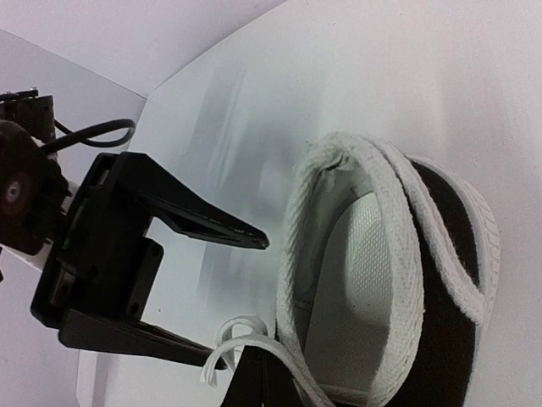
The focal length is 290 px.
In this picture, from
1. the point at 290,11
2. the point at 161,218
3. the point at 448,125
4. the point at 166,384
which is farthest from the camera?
the point at 290,11

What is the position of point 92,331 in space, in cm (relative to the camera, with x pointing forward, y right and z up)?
(10.8, -7.8, -5.8)

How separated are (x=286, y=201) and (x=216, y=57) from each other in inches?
11.45

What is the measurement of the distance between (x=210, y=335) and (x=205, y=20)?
408mm

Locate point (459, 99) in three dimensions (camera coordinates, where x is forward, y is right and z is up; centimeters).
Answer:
(12.7, 10.5, 5.6)

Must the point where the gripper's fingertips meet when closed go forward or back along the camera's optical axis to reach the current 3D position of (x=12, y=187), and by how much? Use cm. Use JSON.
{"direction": "back", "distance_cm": 1.7}

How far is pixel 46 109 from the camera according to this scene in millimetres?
149

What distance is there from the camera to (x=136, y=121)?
1.934 feet

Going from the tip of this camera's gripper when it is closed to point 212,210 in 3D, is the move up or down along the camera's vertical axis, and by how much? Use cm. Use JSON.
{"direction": "up", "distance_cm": 4.9}

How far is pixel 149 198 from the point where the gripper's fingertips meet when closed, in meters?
0.09

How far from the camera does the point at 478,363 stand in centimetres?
8.6

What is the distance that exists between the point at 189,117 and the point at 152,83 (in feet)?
0.88

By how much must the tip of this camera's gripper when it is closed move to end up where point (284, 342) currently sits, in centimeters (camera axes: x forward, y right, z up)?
(-1.2, 0.7, 1.0)

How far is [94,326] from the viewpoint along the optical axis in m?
0.11

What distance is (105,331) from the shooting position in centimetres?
10.9

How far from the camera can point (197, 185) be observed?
29.3 centimetres

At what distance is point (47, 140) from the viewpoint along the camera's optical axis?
0.507 ft

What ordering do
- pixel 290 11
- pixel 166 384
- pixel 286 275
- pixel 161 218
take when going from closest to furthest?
pixel 286 275, pixel 161 218, pixel 166 384, pixel 290 11

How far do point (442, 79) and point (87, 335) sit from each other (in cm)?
22.8

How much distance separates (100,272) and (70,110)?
542 mm

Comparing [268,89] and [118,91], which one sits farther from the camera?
[118,91]

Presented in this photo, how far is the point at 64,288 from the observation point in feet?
0.41

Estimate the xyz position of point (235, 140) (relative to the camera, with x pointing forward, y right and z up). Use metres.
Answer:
(0.268, -0.028, 0.060)

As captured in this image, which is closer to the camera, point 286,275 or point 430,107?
point 286,275

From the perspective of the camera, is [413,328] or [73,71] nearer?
[413,328]

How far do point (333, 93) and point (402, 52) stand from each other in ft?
0.19

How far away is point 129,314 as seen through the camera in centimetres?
15.0
